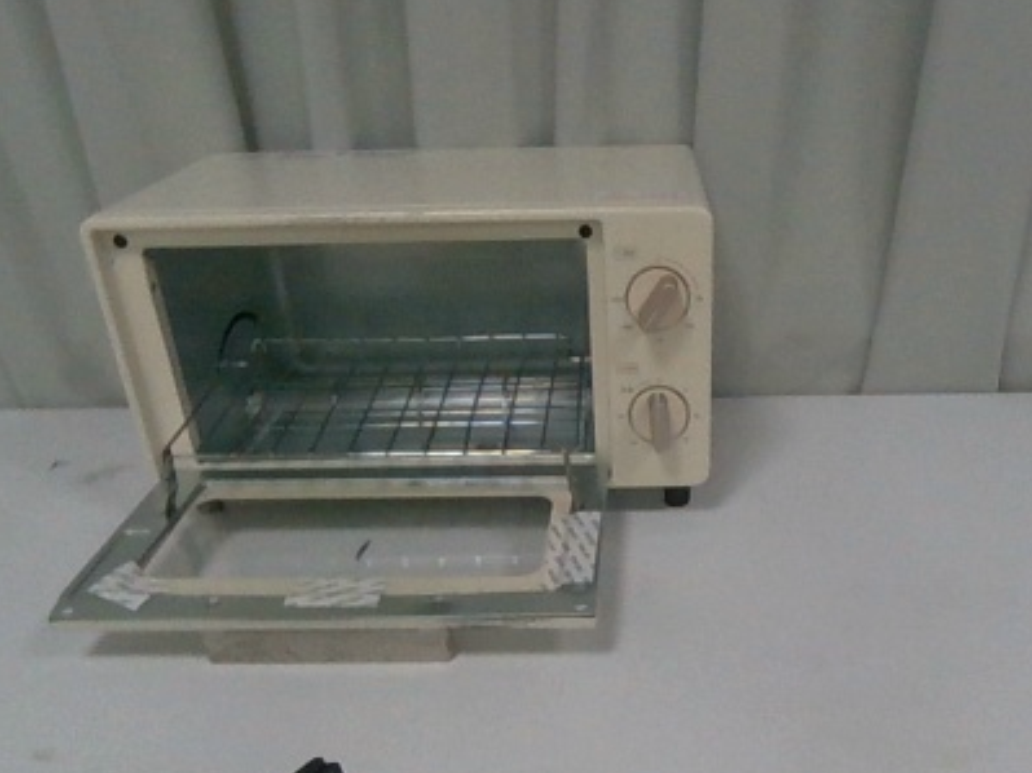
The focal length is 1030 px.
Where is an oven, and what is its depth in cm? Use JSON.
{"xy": [404, 365], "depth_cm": 78.9}
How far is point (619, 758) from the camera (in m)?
0.472
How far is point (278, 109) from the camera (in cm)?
72.0
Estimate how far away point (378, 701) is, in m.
0.515
